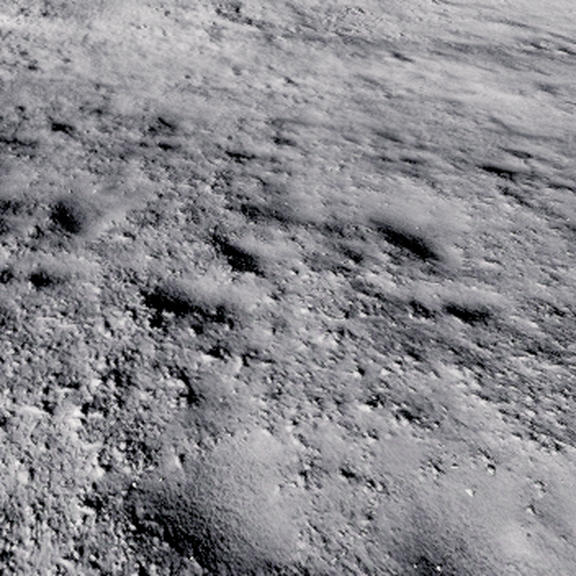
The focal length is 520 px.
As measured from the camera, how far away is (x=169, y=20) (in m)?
18.0

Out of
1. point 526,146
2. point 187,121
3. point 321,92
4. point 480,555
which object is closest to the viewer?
point 480,555

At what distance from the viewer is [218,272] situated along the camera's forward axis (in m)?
5.49

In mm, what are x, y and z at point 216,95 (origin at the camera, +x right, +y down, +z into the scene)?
(-1644, -4458, 11516)

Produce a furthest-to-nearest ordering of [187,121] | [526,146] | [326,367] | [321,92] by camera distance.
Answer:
[321,92], [187,121], [526,146], [326,367]

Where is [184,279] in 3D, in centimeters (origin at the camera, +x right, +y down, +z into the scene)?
(-106, -12, 536)

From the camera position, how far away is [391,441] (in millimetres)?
3816

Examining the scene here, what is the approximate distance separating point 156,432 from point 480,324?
9.67 ft

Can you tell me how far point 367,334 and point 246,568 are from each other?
2175 mm

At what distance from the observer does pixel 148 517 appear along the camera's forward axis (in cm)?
333

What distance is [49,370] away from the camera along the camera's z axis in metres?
4.25

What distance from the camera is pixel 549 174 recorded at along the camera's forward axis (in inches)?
318

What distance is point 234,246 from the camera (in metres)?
5.94

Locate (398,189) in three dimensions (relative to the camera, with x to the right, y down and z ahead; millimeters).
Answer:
(1589, -1457, 7428)

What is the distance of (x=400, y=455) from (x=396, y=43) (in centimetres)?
1584

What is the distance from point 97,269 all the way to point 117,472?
2.51 metres

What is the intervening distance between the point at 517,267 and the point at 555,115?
6.87 metres

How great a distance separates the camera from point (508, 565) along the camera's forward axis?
3.17 meters

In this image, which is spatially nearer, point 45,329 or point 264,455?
point 264,455

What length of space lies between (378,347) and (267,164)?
4422mm

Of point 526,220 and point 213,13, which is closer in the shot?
point 526,220

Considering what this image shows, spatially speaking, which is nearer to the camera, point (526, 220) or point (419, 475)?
point (419, 475)

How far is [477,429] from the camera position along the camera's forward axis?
391 centimetres
